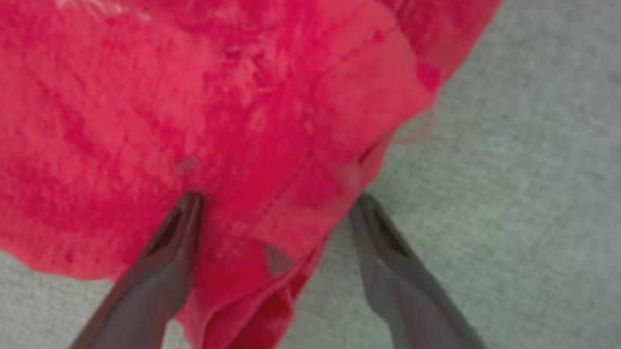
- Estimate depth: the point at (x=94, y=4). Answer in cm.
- about 8 cm
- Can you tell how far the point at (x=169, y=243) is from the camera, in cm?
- about 8 cm
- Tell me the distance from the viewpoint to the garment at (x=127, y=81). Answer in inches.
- about 3 in
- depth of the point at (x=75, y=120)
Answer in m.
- about 0.09 m
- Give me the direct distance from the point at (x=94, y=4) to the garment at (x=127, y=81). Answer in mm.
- about 18 mm
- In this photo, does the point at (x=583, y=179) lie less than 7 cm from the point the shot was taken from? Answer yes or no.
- no
